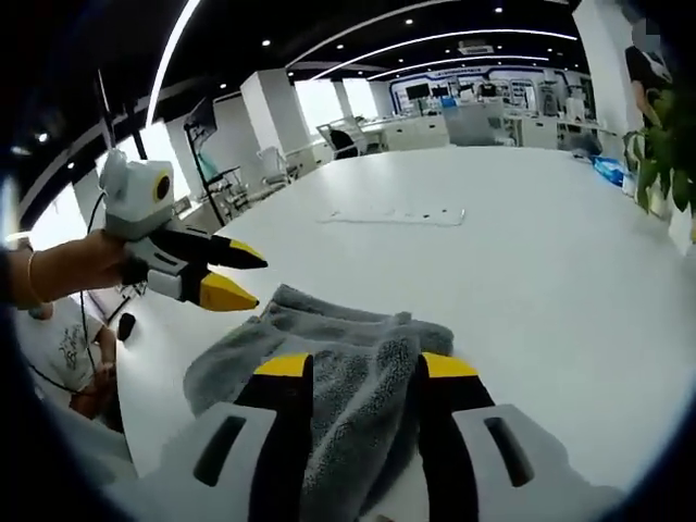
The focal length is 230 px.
Work out how far the towel at [326, 338] is from the camera's viewpoint.
Answer: 0.19 m.
Check whether pixel [221, 97] lies at a greater depth than pixel [228, 201].
Answer: Yes.
Would you say pixel [297, 303] is behind pixel [420, 70], depth-wise, from the camera's view?
Answer: No.
Which has the lower depth value, pixel [342, 138] or pixel [324, 330]?
Answer: Pixel [324, 330].
I'd like the distance from the camera to pixel [330, 82].
Answer: 4.98 m.
Please estimate how far pixel [420, 70] lies from the towel at [326, 338].
Answer: 7.36 m.
